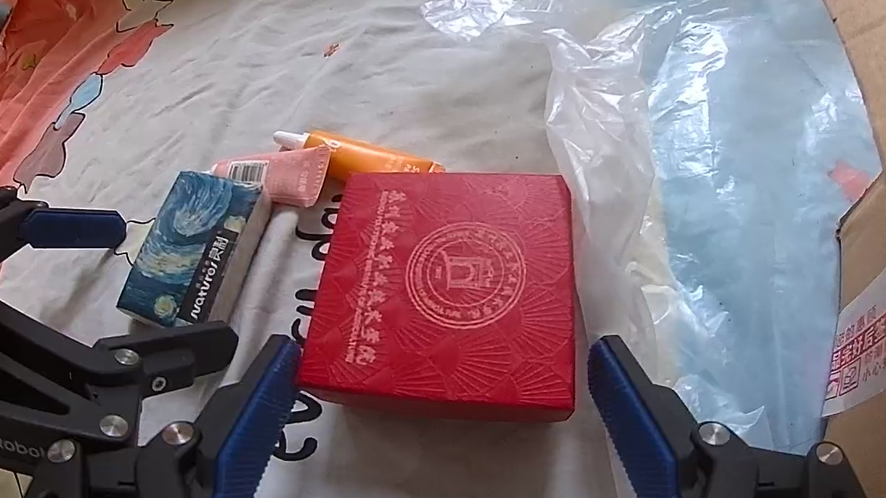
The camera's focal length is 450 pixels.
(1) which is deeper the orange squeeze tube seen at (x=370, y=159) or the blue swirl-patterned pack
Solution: orange squeeze tube
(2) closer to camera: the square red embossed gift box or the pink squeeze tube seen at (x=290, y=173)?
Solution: square red embossed gift box
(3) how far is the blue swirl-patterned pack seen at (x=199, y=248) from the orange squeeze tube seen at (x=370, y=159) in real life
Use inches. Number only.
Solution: 2.9
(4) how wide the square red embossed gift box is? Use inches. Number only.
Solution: 2.7
